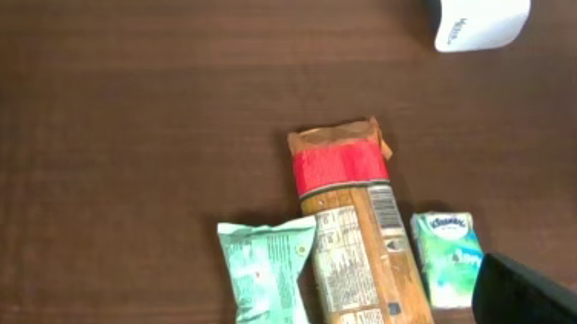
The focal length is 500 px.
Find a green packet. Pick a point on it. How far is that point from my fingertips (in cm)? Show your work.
Where the fingertips would meet: at (229, 285), depth ≈ 9.5 cm
Green packet: at (451, 255), depth ≈ 41.1 cm
Forward = object depth - fingertip depth = 41.1 - 9.5 = 31.6 cm
Right of the fingertips ≈ 18.1 cm
Down from the fingertips ≈ 8.8 cm
Total distance = sqrt(forward^2 + right^2 + down^2) = sqrt(31.6^2 + 18.1^2 + 8.8^2) = 37.5 cm
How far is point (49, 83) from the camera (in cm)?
55.2
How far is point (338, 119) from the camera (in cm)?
51.3
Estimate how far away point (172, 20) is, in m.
0.59
